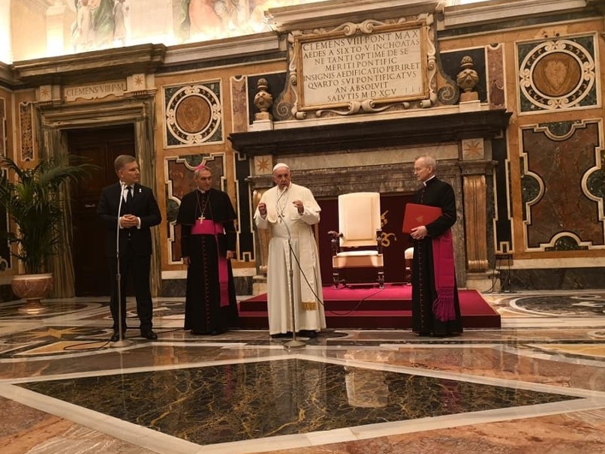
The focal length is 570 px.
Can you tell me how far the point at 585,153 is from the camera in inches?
292

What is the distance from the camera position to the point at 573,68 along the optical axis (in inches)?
294

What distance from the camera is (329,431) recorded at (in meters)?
2.31

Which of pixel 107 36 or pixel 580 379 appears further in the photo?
pixel 107 36

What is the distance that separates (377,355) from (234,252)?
1794 millimetres

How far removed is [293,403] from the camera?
2.73 meters

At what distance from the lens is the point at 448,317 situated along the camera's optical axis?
174 inches

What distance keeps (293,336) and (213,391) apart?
1371mm

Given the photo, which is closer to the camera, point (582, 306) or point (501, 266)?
point (582, 306)

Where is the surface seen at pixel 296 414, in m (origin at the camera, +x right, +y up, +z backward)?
(-0.03, -0.84, -2.56)

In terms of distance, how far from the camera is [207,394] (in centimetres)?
296

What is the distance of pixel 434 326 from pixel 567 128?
14.3 ft

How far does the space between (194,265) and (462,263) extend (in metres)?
3.97

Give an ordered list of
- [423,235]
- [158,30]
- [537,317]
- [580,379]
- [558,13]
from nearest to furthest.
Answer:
[580,379] < [423,235] < [537,317] < [558,13] < [158,30]

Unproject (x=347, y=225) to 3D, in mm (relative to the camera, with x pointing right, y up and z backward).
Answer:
(558, 19, -7175)

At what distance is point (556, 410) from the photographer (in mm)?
2464

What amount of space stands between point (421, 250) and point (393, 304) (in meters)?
1.04

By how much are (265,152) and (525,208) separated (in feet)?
11.8

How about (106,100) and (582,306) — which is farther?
(106,100)

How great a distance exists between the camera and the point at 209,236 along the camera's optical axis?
5.00 meters

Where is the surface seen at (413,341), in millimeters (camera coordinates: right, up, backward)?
(829, -861, -4307)

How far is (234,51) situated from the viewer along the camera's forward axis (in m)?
8.48

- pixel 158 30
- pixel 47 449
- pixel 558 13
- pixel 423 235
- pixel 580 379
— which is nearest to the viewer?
pixel 47 449
